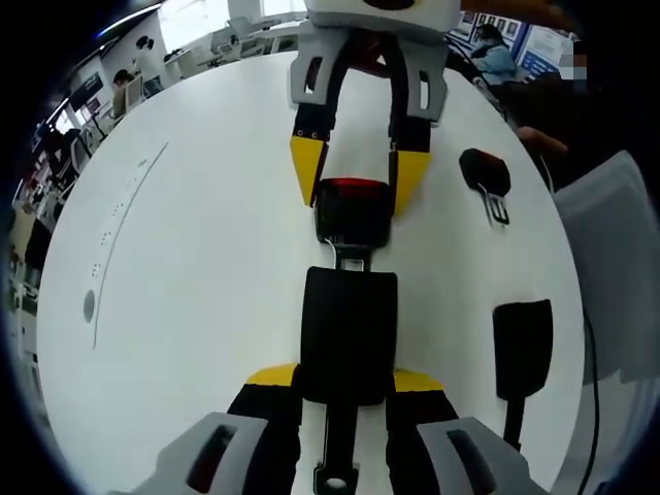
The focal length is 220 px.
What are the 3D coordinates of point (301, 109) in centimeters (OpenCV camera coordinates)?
(-2.5, -10.0, 11.5)

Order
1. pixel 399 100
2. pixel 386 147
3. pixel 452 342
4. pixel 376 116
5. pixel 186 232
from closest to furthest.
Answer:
pixel 399 100, pixel 452 342, pixel 186 232, pixel 386 147, pixel 376 116

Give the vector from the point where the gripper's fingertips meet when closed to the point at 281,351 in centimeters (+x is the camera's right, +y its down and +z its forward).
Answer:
(-4.2, 0.0, 1.7)

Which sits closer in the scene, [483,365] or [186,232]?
[483,365]

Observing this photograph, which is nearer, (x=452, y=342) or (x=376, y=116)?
(x=452, y=342)

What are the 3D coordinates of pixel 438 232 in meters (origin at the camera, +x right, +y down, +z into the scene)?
(0.081, -0.025, 0.165)

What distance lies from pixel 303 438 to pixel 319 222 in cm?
15.1

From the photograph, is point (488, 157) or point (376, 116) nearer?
point (488, 157)

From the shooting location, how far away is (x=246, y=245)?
0.518 feet

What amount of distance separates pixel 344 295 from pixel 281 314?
52mm

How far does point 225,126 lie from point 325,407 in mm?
328

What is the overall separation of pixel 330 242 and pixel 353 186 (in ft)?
0.140

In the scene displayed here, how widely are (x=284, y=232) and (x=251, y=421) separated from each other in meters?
0.132

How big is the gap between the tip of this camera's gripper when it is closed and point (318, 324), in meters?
0.031

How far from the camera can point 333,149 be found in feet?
0.642

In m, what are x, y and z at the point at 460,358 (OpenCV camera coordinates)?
(0.088, 0.070, 0.131)

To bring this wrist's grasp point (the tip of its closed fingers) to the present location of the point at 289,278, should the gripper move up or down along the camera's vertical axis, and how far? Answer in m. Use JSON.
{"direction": "up", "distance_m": 0.048}

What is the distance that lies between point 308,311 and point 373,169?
142mm

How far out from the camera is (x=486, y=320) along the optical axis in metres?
0.141

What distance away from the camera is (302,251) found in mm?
157

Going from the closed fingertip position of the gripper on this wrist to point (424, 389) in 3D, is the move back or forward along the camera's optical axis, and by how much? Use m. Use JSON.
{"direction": "back", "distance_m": 0.036}

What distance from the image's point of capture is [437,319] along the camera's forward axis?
14.1cm

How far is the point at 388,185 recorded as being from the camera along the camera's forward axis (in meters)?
0.148

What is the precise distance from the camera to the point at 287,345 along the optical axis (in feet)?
0.440

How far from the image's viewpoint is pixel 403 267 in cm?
15.4

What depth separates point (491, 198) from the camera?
0.176m

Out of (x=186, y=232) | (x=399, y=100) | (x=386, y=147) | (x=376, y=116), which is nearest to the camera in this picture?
(x=399, y=100)
